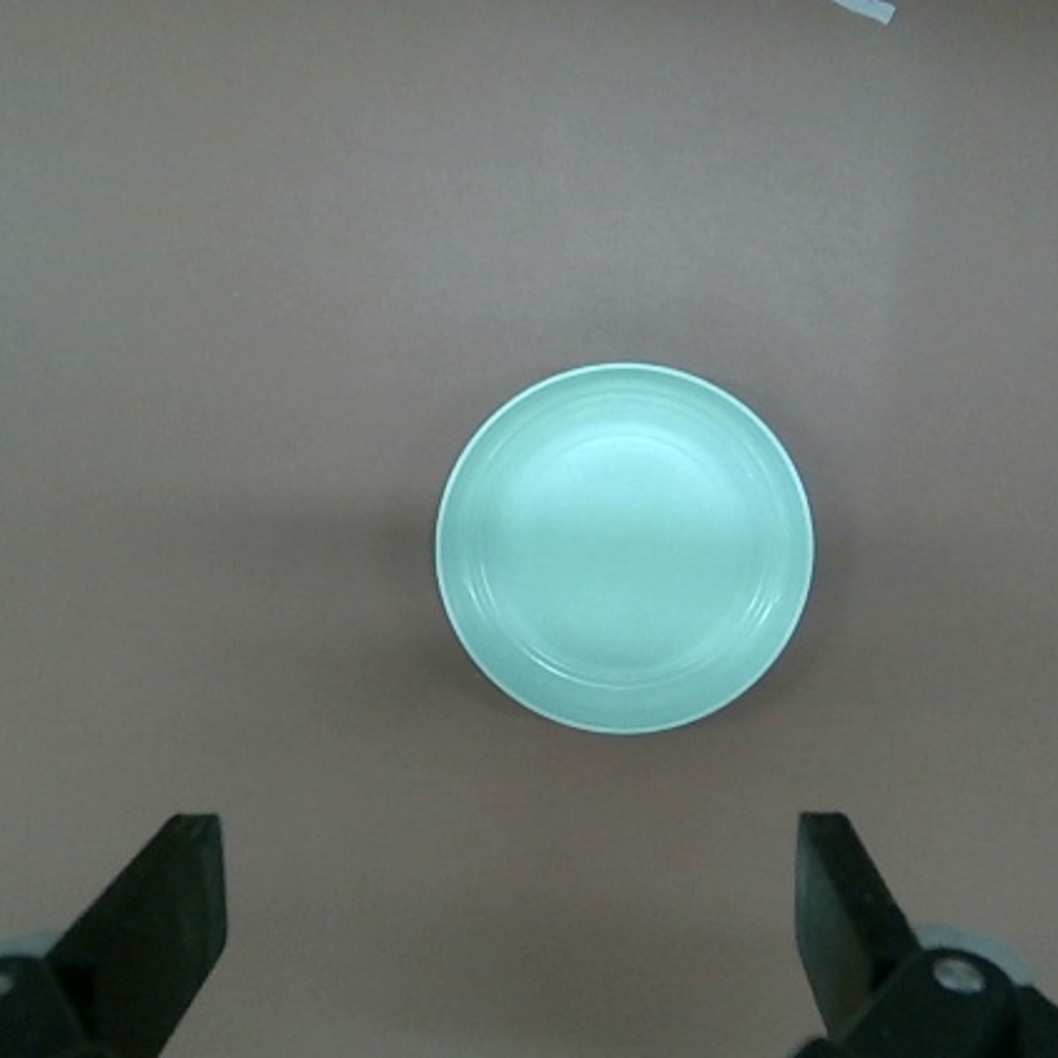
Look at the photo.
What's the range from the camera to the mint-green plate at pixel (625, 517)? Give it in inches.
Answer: 20.9 inches
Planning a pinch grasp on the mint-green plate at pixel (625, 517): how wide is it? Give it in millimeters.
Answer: 199 millimeters
